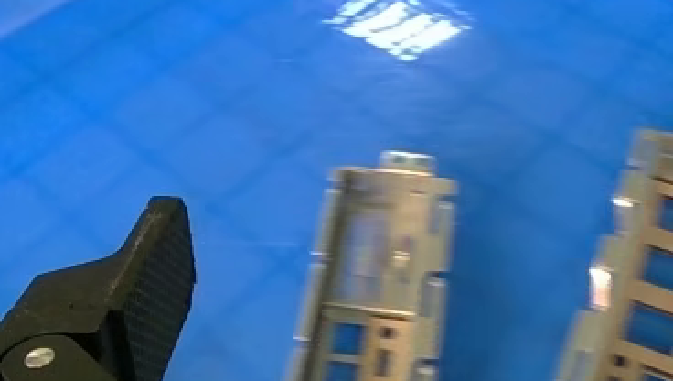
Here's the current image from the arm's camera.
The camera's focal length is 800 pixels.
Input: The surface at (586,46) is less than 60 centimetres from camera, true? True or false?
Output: true
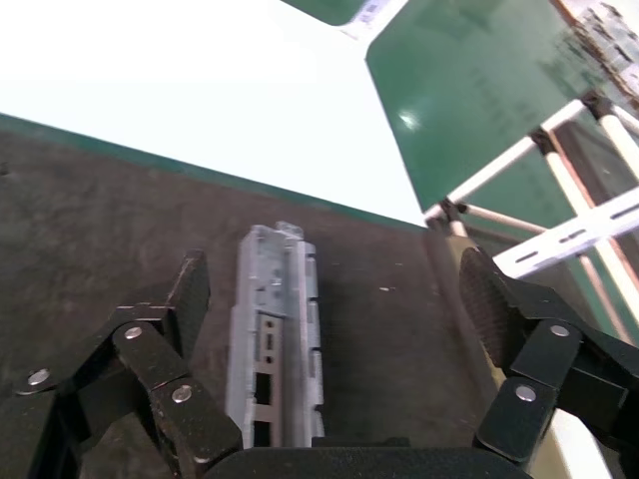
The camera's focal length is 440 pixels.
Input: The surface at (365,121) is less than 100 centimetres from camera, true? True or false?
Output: true
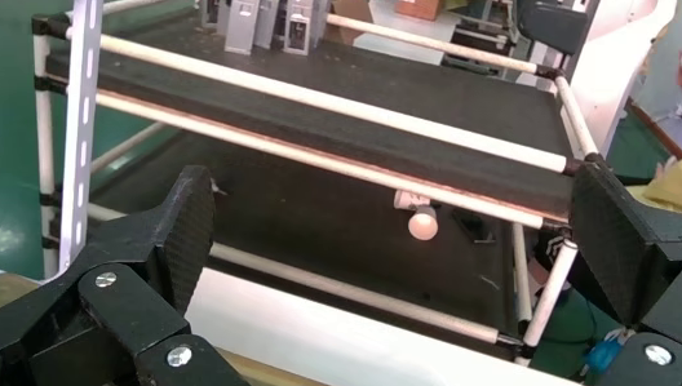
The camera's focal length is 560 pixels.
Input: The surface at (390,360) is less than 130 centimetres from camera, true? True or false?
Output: true
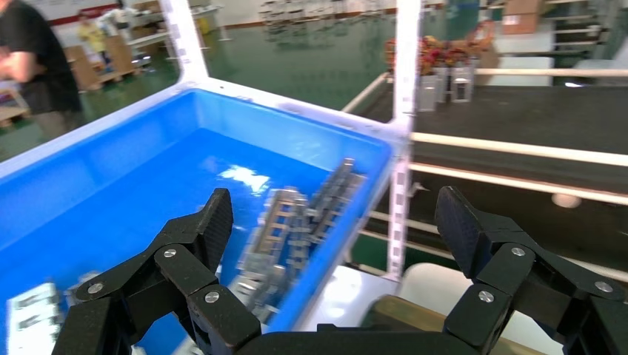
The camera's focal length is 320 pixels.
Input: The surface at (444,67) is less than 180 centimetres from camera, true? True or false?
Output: true
